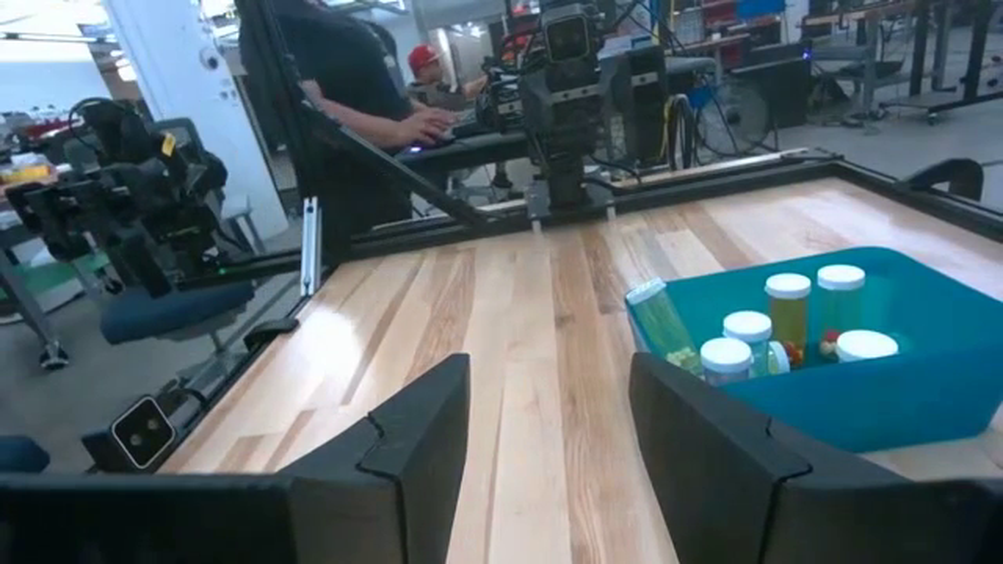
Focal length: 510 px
1. Is the pill bottle at pixel x=726, y=353 more than 14 mm wide, edge to edge?
[A] No
[B] Yes
B
